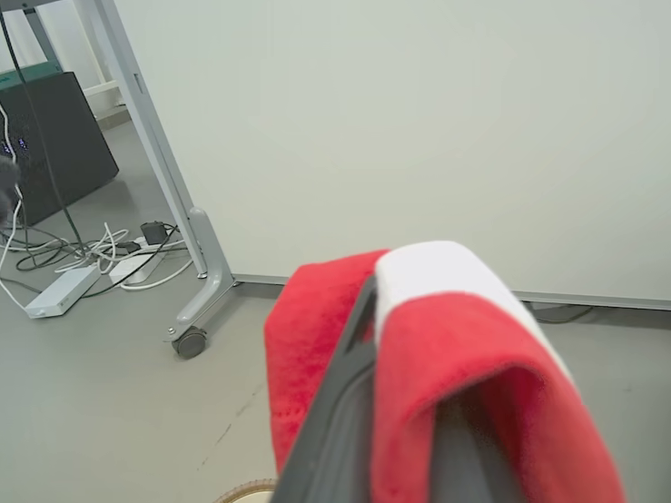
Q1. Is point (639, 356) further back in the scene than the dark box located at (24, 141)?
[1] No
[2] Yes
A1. [1] No

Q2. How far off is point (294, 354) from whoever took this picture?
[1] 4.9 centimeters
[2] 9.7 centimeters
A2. [2] 9.7 centimeters

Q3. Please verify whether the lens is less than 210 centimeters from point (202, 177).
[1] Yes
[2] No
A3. [1] Yes

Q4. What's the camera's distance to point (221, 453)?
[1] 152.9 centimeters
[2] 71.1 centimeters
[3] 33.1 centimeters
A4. [2] 71.1 centimeters

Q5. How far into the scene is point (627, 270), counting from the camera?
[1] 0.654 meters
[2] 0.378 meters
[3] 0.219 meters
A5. [1] 0.654 meters

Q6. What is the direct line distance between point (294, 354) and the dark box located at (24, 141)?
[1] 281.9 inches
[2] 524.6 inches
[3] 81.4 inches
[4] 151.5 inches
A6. [3] 81.4 inches

